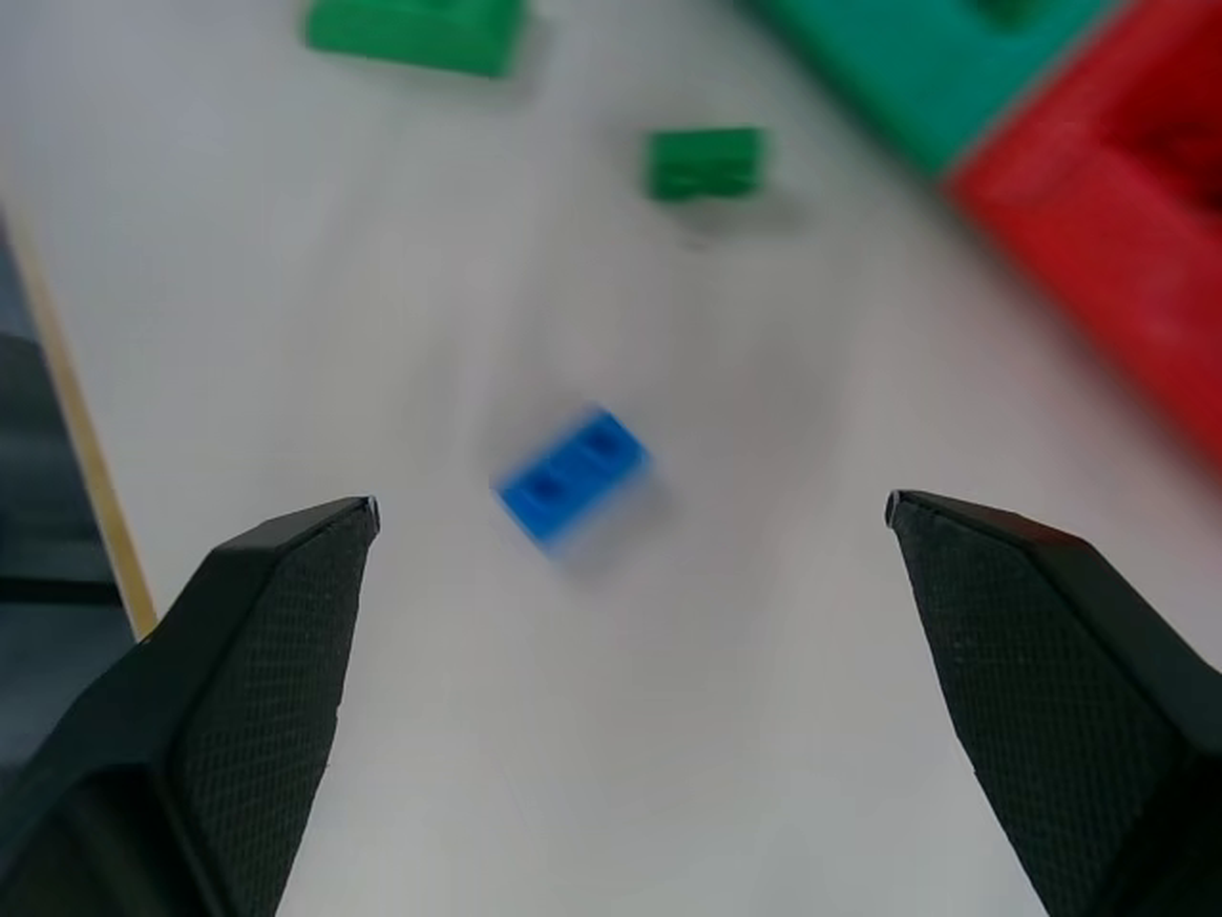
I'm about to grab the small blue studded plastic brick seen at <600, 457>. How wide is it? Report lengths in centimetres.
1.6 centimetres
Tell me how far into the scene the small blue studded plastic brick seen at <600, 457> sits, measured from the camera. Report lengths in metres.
0.169 metres
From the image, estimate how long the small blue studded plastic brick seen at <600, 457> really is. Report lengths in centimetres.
3.1 centimetres
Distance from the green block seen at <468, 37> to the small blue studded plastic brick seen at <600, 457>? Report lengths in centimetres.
13.7 centimetres
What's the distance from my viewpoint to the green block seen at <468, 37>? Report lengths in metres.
0.217 metres
